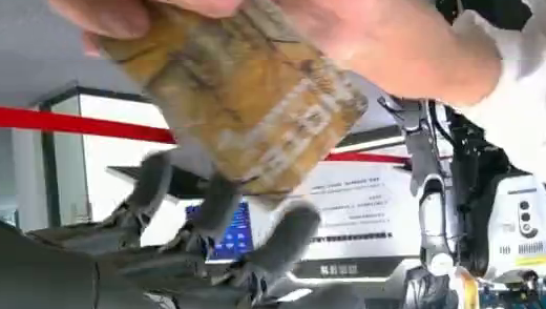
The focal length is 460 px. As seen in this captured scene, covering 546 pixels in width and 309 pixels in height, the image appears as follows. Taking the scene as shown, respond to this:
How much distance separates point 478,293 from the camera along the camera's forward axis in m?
1.767

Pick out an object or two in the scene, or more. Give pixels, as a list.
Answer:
- card (249,102)

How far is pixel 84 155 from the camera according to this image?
10.062 ft

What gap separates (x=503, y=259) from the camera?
1672 millimetres

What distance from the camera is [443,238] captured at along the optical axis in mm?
1736

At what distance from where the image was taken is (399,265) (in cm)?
695.2

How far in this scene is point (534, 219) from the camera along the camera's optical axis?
1674mm

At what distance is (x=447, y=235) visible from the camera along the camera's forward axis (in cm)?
174.3

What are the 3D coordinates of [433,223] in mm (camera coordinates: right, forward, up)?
(599, 1748, -261)

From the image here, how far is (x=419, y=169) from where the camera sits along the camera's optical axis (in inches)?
70.06
